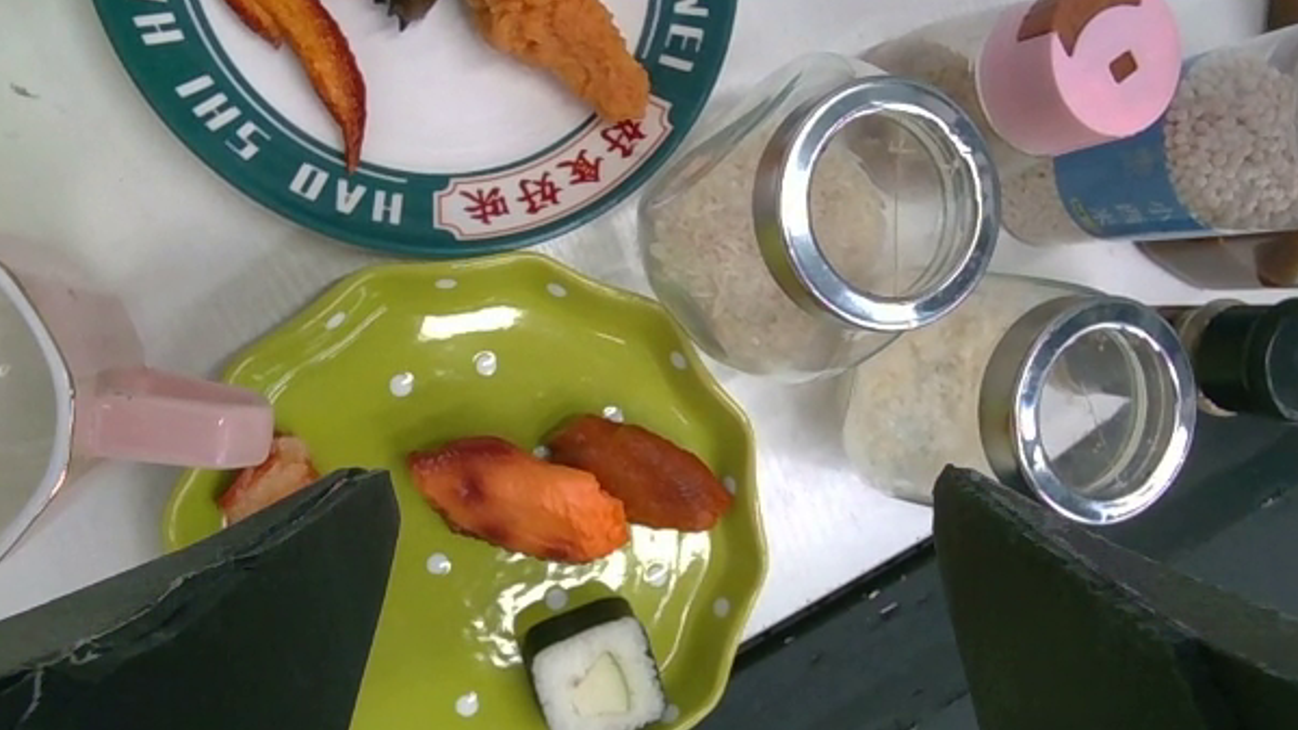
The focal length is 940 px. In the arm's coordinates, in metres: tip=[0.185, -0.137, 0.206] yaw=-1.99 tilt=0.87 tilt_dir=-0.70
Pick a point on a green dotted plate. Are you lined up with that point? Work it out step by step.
Green dotted plate: at (456, 349)
Where the gripper would land if lowered vertically: (503, 403)
Offset right in the image ≈ -0.015 m
Offset up in the image ≈ 0.019 m
Image right, in the arm's axes = (cos(yaw), sin(yaw)) = (cos(-1.99), sin(-1.99)) = (-0.407, -0.913)
Image up, in the arm's axes = (-sin(yaw), cos(yaw)) = (0.913, -0.407)
Move = offset right × image right + offset up × image up = -0.015 × (-0.407, -0.913) + 0.019 × (0.913, -0.407) = (0.023, 0.006) m
Goal = tip + move = (0.185, -0.137) + (0.023, 0.006) = (0.208, -0.131) m
Distance to move = √(0.023² + 0.006²) = 0.024 m
Lined up (within 0.02 m)? 0.024 ≥ 0.02, so no
